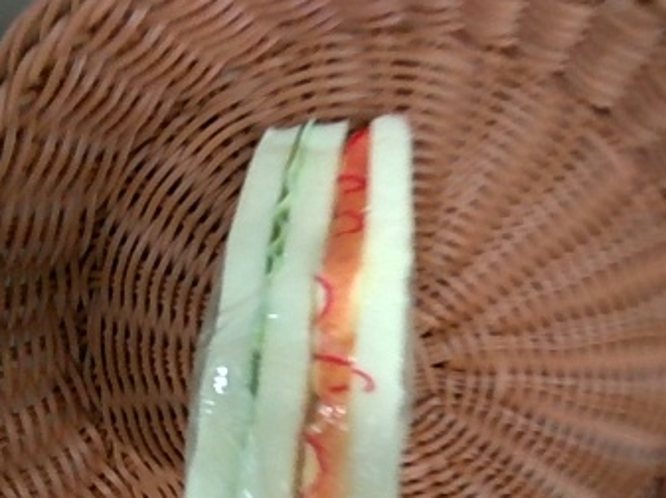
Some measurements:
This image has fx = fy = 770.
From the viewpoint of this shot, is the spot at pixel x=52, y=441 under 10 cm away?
no
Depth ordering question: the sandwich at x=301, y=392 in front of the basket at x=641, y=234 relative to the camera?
yes
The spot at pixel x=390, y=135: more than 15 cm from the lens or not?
yes
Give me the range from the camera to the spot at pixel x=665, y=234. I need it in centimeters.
24.7
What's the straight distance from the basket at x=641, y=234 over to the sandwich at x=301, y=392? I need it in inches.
5.2
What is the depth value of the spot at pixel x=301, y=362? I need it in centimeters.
19.2
